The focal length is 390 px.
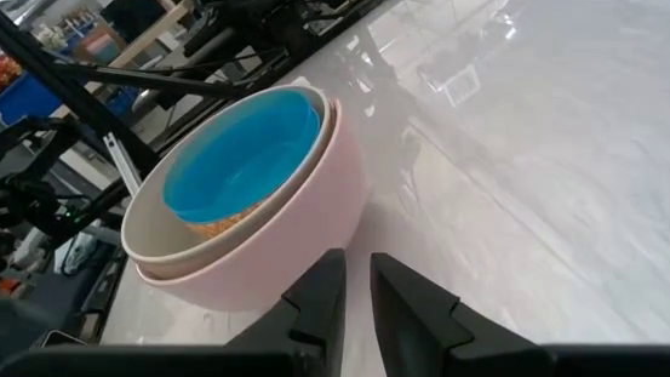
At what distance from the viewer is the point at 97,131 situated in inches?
26.21

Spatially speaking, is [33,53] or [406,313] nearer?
[406,313]

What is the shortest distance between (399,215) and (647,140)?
142 millimetres

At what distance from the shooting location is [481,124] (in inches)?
11.50

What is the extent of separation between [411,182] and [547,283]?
0.400ft

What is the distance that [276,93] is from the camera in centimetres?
30.1

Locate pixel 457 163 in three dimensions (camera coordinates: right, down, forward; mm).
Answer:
(85, -18, 277)

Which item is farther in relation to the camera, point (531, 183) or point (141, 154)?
point (141, 154)

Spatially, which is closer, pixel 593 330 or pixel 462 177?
pixel 593 330

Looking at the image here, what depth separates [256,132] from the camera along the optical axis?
32.6cm

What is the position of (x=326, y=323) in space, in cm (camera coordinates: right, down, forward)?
(-0.1, 2.2, 6.5)

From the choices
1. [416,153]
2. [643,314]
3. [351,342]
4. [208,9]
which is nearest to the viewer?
[643,314]

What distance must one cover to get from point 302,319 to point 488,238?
7.04 inches

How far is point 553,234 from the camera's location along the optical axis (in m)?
0.201

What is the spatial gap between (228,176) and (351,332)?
0.576 ft

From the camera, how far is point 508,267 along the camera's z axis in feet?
0.659

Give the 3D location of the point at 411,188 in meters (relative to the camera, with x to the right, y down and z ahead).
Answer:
(0.054, 0.000, 0.283)

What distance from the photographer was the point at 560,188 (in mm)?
218

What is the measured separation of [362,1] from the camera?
0.675m

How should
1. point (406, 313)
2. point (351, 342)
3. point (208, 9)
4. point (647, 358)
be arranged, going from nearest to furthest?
point (647, 358)
point (406, 313)
point (351, 342)
point (208, 9)

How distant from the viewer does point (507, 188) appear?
0.780 feet

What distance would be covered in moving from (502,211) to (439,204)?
0.135 ft

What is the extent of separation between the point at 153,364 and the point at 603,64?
322 millimetres
